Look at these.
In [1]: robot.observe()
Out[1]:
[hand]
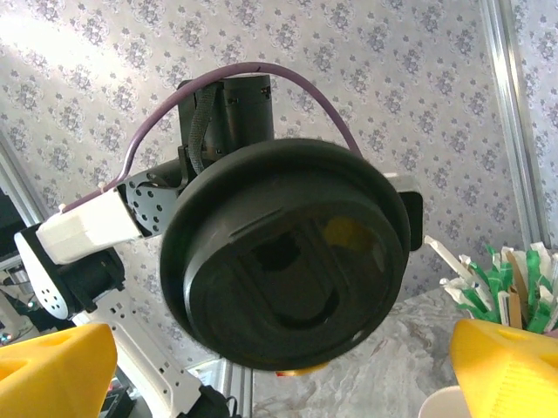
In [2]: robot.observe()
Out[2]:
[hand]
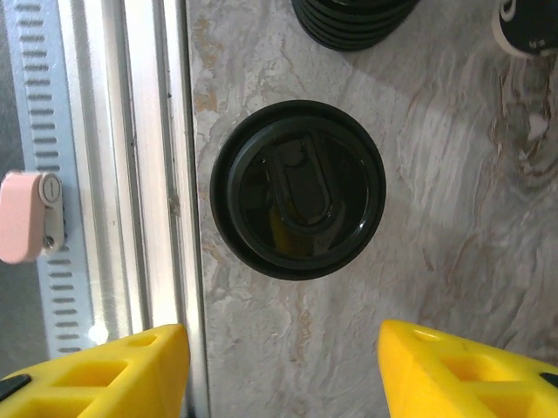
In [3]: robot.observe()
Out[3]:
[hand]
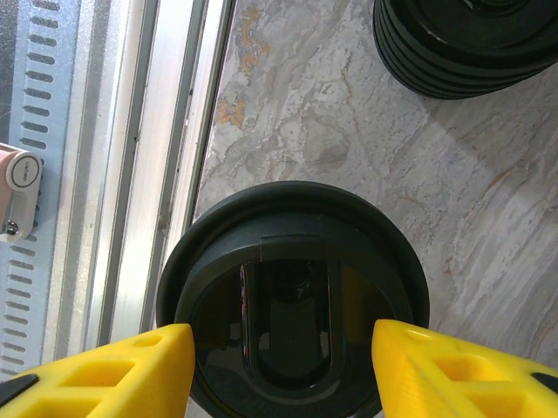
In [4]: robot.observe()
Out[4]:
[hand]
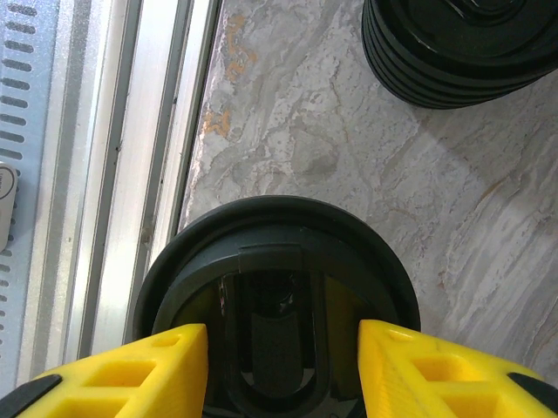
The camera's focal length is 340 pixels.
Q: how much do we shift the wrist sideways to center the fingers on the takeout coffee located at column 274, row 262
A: Left: 2mm.
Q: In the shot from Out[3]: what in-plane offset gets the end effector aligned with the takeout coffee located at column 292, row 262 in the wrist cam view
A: Right: 2mm and up: 19mm.
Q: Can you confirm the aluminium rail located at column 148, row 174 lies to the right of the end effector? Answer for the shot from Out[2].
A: No.
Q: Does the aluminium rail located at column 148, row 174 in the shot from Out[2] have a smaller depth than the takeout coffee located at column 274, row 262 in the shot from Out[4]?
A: No.
